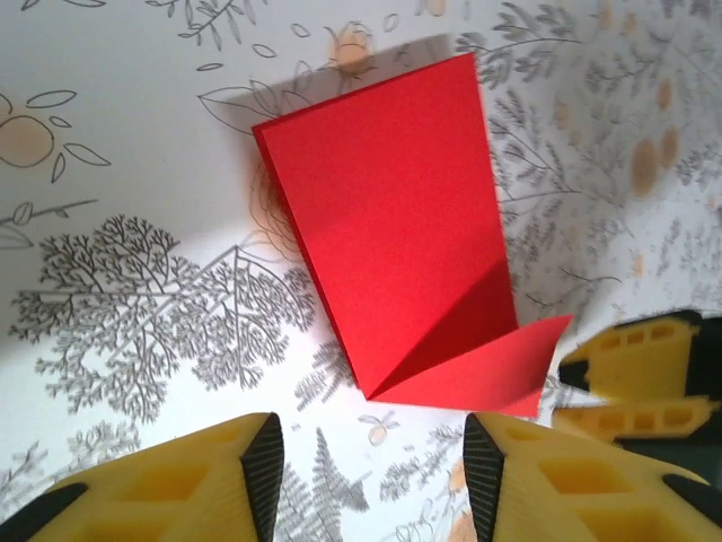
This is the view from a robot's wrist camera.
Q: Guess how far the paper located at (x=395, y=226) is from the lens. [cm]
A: About 16.3 centimetres from the camera.
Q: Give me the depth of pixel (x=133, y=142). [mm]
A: The camera is 121 millimetres from pixel (x=133, y=142).
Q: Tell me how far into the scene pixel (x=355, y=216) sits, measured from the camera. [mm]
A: 153 millimetres.
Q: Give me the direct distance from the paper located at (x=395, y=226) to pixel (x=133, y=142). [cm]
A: My estimate is 8.9 centimetres.
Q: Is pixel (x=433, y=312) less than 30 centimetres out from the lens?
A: yep
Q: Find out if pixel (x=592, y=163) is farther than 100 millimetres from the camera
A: yep
